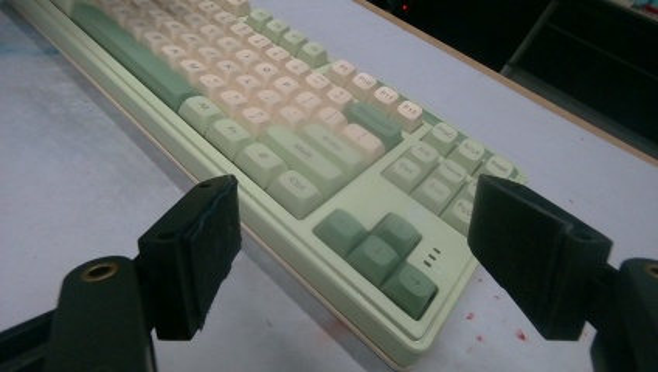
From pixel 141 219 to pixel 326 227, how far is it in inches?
3.41

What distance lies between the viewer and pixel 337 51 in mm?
345

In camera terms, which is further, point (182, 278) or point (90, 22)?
point (90, 22)

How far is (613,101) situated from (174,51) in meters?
1.67

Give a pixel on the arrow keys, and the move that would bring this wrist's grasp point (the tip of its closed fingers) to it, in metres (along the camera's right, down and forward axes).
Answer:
(384,251), offset (0.015, 0.022, 0.032)

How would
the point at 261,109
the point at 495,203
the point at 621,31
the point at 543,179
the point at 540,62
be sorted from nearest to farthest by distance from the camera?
the point at 495,203 → the point at 261,109 → the point at 543,179 → the point at 621,31 → the point at 540,62

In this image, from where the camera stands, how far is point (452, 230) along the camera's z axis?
0.17 m

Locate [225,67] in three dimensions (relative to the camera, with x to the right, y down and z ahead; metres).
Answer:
(-0.064, -0.074, 0.210)

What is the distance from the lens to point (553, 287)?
7.2 centimetres

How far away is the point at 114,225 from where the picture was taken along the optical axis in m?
0.15

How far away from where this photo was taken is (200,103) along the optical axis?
182 millimetres

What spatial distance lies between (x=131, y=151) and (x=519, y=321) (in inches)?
8.89

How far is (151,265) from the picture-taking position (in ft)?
0.22

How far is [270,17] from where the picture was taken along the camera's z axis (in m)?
0.26

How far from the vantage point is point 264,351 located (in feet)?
0.43

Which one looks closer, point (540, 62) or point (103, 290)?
point (103, 290)

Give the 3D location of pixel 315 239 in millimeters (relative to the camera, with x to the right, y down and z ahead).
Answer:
(-5, 24, 149)
